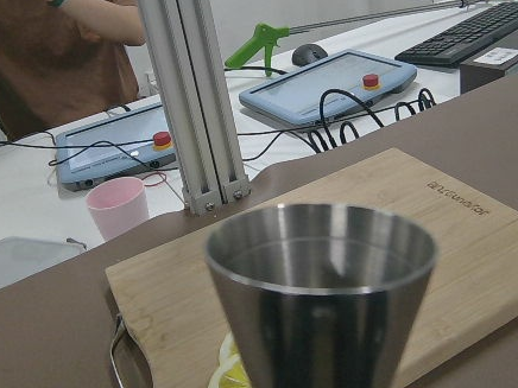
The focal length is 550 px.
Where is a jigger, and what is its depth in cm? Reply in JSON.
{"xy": [333, 280], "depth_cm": 16.5}
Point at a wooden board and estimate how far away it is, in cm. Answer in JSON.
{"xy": [501, 262], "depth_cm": 42.3}
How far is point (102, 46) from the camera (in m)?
1.381
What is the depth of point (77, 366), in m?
0.419
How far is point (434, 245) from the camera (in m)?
0.148
